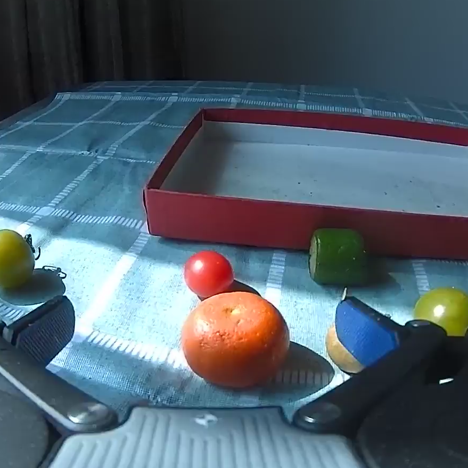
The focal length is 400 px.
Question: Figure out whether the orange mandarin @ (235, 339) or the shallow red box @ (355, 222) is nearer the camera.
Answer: the orange mandarin

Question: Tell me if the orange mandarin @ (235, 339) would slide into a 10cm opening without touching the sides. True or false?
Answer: true

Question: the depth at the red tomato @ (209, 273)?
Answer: ~20.7cm

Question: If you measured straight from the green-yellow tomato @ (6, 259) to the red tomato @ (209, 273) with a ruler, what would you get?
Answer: ~11.7cm

